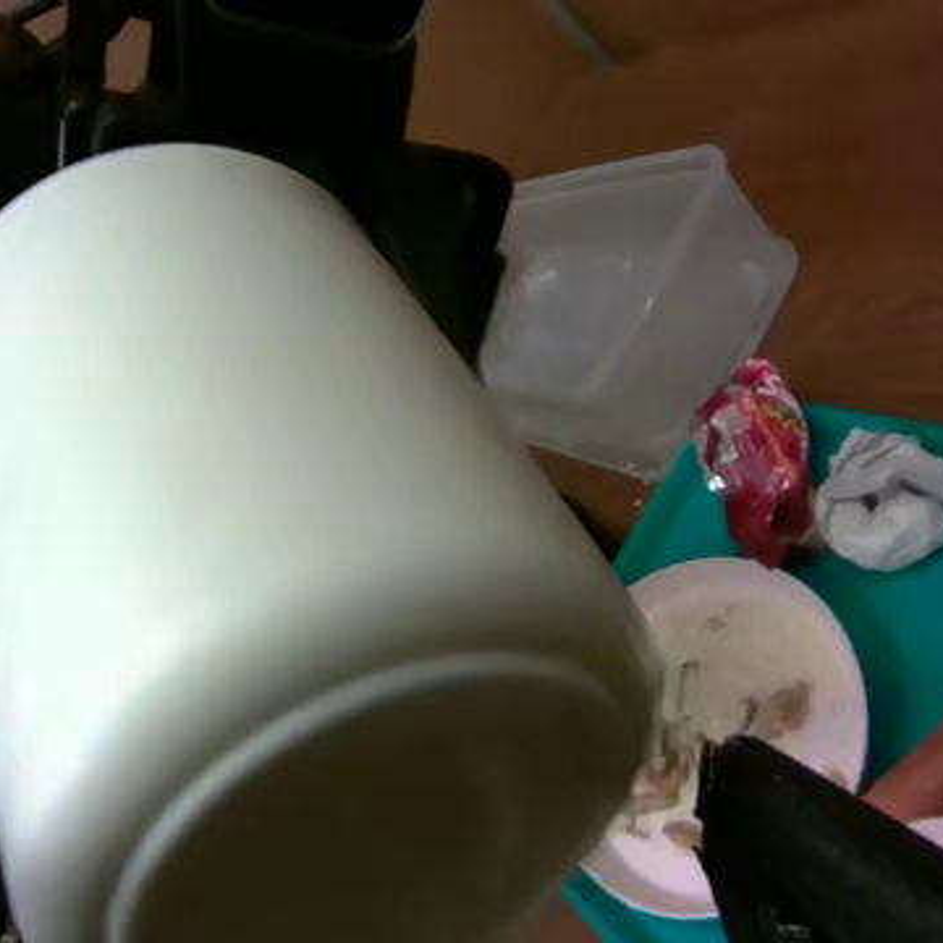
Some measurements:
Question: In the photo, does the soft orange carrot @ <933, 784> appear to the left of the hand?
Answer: no

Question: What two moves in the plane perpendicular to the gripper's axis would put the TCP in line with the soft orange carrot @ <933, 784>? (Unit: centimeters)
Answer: 22.3 cm to the right, then 18.0 cm down

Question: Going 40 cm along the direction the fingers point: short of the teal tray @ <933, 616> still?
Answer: no

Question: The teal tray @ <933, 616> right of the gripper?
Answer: yes

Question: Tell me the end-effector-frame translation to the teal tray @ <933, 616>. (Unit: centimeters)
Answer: 25.9 cm to the right, then 15.1 cm down, then 25.3 cm forward

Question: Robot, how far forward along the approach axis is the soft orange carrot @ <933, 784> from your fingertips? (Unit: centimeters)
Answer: approx. 18.0 cm

